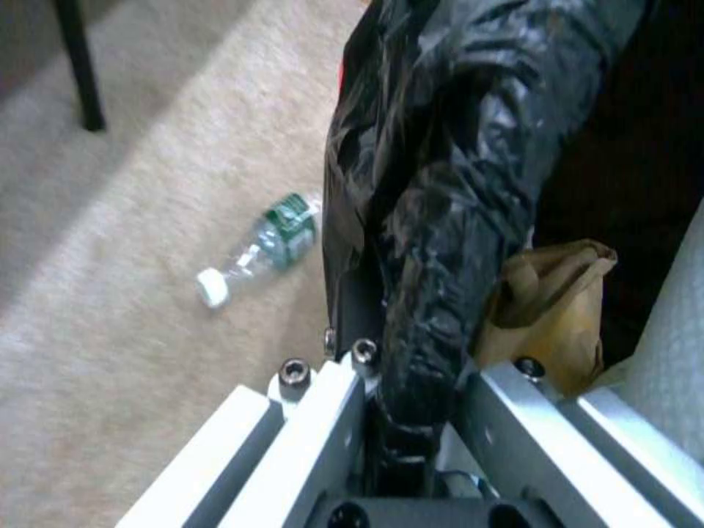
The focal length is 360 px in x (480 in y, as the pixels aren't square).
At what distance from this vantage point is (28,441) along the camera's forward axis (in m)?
0.31

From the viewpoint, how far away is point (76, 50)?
0.41 m

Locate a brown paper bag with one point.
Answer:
(554, 308)

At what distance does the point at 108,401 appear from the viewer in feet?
1.14

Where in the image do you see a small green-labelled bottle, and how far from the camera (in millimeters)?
(257, 245), 433 millimeters

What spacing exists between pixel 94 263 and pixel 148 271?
55 millimetres

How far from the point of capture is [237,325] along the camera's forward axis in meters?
0.42

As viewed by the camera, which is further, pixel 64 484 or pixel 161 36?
pixel 161 36

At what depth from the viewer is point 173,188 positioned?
0.48 m

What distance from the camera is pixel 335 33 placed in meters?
0.78

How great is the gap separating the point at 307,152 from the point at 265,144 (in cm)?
6.8

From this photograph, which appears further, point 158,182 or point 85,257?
point 158,182

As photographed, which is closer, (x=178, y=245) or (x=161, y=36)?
(x=178, y=245)

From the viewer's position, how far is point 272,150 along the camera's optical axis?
1.859 ft

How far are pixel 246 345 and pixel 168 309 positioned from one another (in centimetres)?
9.2

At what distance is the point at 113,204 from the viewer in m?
0.44

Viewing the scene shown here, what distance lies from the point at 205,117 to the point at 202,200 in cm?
12.6

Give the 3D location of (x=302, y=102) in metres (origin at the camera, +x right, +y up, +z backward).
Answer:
(-0.088, 0.216, -0.642)

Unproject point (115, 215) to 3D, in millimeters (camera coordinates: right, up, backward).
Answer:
(-288, 43, -433)
